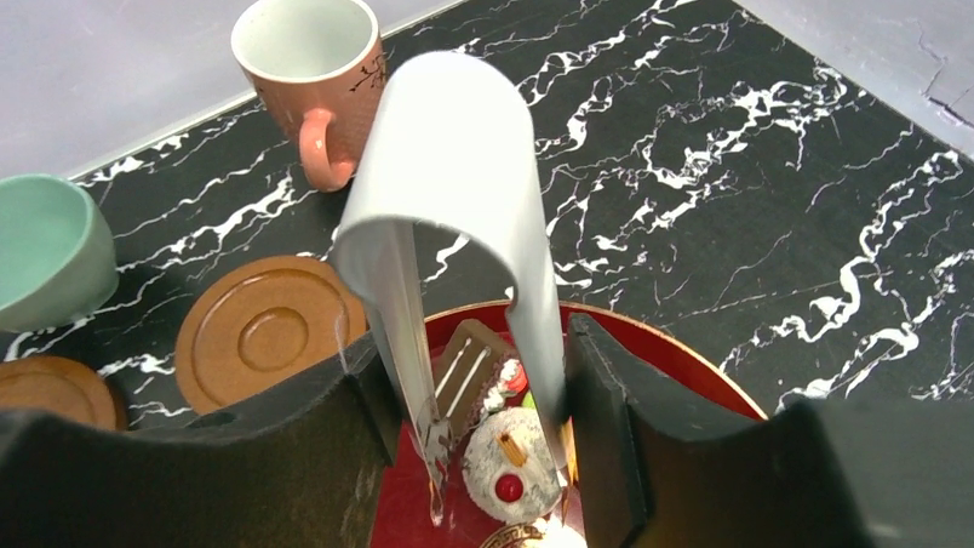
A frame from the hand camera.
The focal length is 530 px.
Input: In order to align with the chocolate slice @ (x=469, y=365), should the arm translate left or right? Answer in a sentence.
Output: Horizontally, the chocolate slice @ (x=469, y=365) is offset from the gripper to the left.
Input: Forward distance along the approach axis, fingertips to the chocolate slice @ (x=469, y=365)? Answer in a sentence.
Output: The forward distance from the fingertips along the gripper's pointing direction to the chocolate slice @ (x=469, y=365) is 5.3 centimeters.
